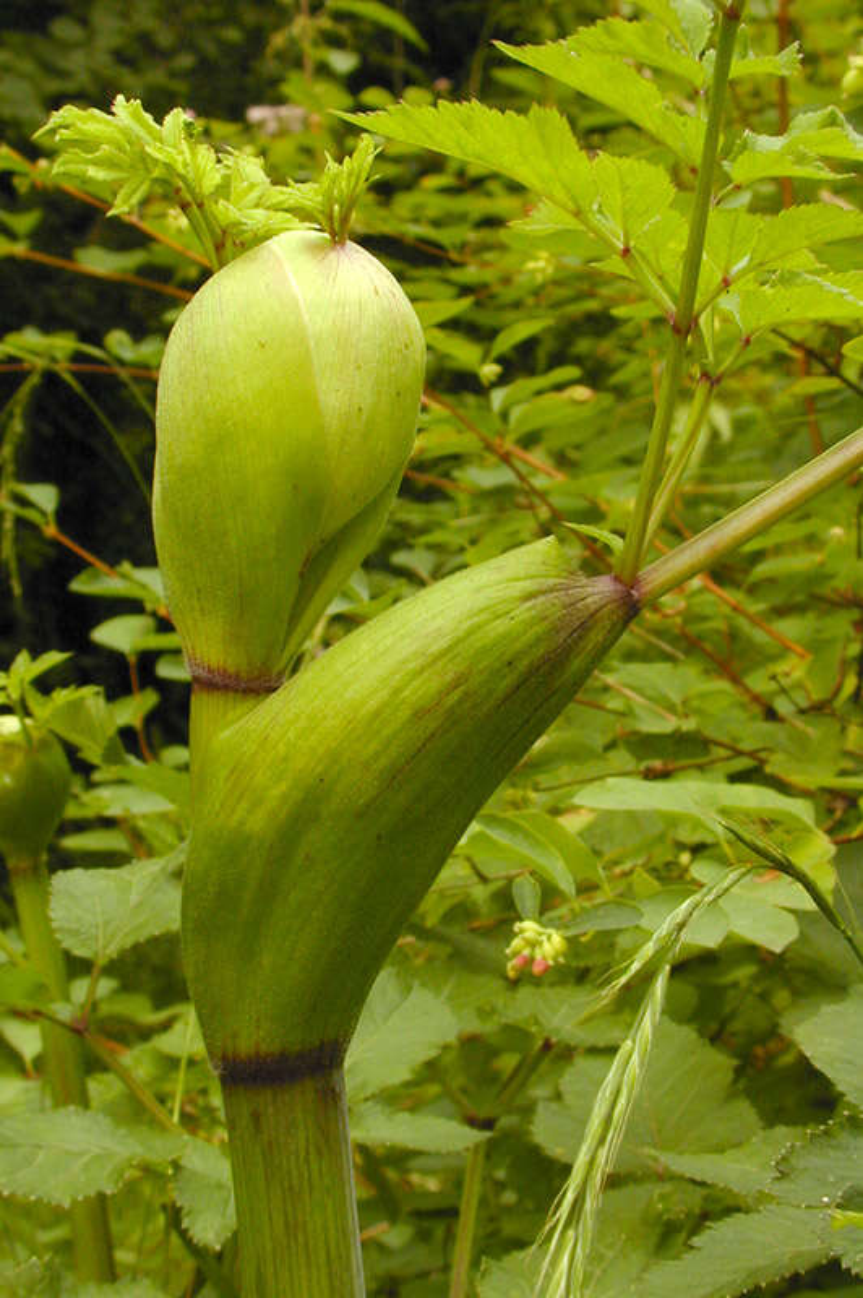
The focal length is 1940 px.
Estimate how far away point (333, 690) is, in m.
0.356
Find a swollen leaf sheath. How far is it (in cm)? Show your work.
Pixel: (369, 792)
Edge pixels: (203, 1026), (558, 549)
Size in pixels = sqrt((558 - 203)^2 + (1026 - 549)^2) = 595 px
True size ≈ 11.0 cm
Distance = focal length * true size / size in pixels = 1940 * 11.0 / 595 = 35.9 cm
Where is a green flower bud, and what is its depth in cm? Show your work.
Pixel: (279, 445)
Edge pixels: (224, 685), (328, 237)
Size in pixels = sqrt((328 - 224)^2 + (685 - 237)^2) = 460 px
True size ≈ 8.9 cm
Distance = focal length * true size / size in pixels = 1940 * 8.9 / 460 = 37.5 cm
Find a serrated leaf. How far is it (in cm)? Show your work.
Pixel: (495, 145)
Edge pixels: (346, 116), (589, 171)
Size in pixels = sqrt((589 - 346)^2 + (171 - 116)^2) = 249 px
True size ≈ 4.9 cm
Distance = focal length * true size / size in pixels = 1940 * 4.9 / 249 = 38.2 cm
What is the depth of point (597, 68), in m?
0.389
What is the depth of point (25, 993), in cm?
49.2
